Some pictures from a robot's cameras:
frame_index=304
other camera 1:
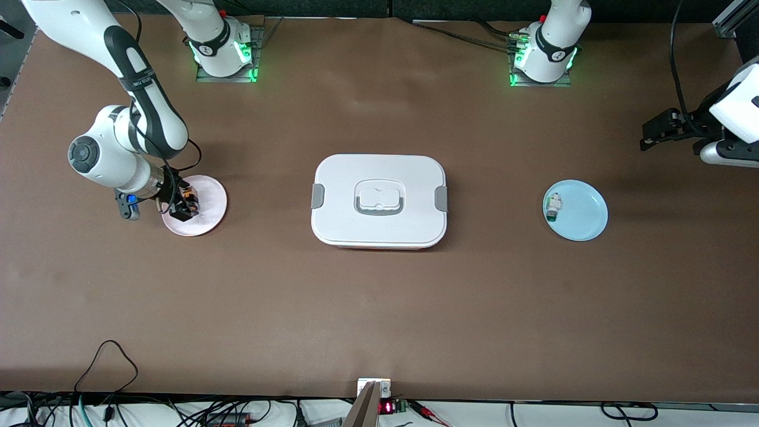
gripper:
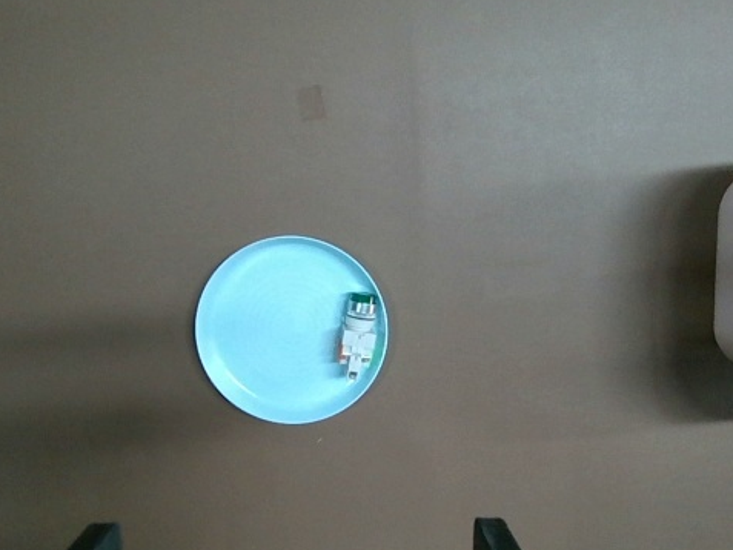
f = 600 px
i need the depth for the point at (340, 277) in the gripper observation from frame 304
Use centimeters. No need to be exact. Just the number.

58

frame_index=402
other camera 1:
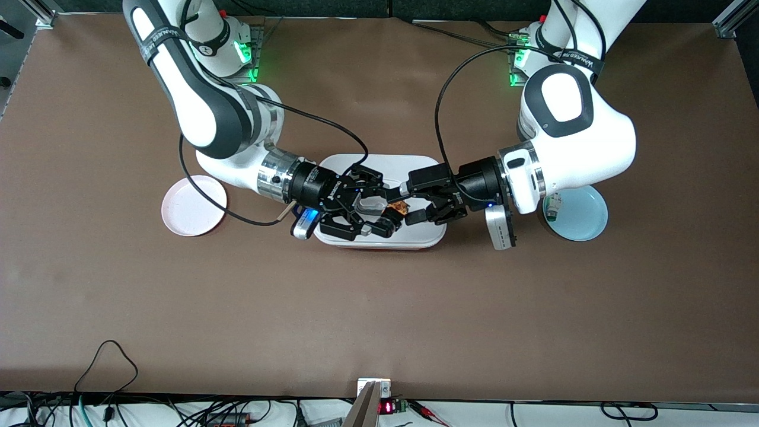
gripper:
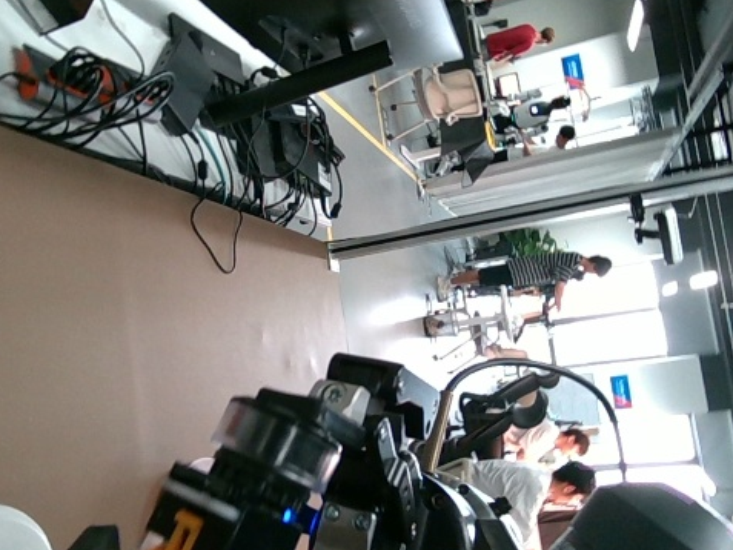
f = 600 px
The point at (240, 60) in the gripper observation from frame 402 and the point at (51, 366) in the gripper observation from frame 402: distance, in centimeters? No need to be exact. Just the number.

73

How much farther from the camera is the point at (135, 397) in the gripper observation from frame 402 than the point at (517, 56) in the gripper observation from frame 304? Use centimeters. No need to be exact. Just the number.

18

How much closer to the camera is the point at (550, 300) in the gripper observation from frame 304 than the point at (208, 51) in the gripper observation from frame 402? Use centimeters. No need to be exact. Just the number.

44

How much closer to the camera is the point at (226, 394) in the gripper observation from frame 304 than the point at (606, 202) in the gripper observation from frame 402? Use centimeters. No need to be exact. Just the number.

69

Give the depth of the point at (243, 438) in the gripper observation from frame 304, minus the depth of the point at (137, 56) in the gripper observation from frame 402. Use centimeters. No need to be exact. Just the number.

-27

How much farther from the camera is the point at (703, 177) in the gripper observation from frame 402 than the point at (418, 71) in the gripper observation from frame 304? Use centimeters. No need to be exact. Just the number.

65

